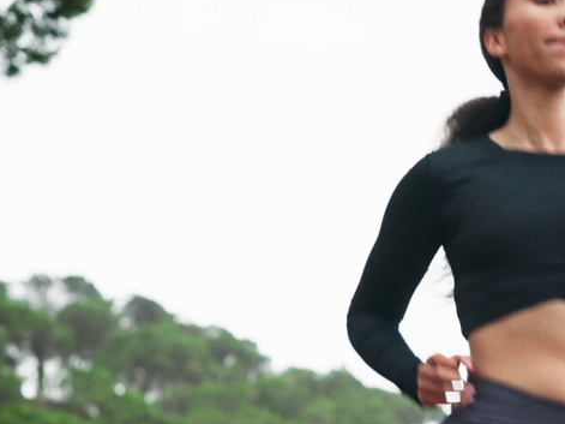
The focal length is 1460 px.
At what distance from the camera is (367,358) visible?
265 cm

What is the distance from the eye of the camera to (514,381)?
2396 mm

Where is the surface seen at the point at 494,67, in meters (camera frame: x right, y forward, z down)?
(0.41, 2.81, -0.28)

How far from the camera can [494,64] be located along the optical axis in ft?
9.18

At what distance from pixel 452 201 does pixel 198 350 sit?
6039 cm

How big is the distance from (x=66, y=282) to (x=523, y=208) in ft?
259

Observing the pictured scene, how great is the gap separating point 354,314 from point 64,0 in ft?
25.8

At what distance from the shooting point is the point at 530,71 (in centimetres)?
263

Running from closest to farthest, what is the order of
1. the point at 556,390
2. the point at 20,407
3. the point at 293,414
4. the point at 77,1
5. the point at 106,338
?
the point at 556,390 → the point at 77,1 → the point at 20,407 → the point at 293,414 → the point at 106,338

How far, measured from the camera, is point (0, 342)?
5347 centimetres

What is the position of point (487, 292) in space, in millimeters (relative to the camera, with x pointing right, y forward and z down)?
(351, 2487, 138)

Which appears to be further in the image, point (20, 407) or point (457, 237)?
point (20, 407)

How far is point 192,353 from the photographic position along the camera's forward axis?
62134mm

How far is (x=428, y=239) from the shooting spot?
8.81 feet

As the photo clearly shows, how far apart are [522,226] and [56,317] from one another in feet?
224

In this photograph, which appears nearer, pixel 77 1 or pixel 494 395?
pixel 494 395

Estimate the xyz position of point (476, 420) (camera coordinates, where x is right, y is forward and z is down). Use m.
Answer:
(0.32, 2.38, 0.34)

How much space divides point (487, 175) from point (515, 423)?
47cm

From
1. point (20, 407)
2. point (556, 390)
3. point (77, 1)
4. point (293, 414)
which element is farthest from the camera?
point (293, 414)

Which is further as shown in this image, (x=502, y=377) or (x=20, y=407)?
(x=20, y=407)

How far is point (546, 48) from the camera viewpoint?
102 inches

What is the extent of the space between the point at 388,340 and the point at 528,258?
1.06 ft

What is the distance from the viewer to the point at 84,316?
6910 centimetres
